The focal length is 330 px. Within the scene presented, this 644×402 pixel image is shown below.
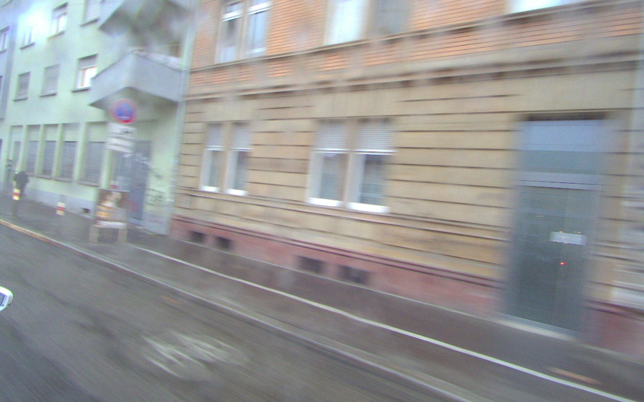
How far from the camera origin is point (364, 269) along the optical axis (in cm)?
667

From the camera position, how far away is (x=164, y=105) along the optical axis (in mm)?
10611

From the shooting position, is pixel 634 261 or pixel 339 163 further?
pixel 339 163

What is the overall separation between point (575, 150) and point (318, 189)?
16.4 feet

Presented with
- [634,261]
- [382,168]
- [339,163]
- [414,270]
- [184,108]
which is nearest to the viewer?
[634,261]

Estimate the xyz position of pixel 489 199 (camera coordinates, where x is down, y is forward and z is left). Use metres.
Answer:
(-0.17, 5.66, -2.83)

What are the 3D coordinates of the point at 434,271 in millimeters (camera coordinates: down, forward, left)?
(1070, 5968, -1995)

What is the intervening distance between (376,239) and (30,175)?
18070 millimetres

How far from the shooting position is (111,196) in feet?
26.6

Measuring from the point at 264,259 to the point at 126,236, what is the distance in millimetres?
3628

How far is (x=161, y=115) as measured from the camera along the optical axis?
10.7m

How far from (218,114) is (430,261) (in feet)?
22.5

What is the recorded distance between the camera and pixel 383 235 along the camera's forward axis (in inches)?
259

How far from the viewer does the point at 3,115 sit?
18445 mm

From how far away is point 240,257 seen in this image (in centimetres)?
820

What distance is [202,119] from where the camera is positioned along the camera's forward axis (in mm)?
9625

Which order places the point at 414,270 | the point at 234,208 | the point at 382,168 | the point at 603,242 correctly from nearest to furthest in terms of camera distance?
the point at 603,242 < the point at 414,270 < the point at 382,168 < the point at 234,208

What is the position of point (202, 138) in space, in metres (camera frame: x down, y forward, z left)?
(-1.99, 9.62, 3.53)

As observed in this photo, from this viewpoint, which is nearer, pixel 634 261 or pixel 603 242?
pixel 634 261

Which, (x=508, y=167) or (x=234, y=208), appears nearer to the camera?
(x=508, y=167)

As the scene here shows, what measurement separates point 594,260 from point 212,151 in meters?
9.30

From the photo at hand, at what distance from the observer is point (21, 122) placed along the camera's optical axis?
17165 mm

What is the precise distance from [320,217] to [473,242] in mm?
3152
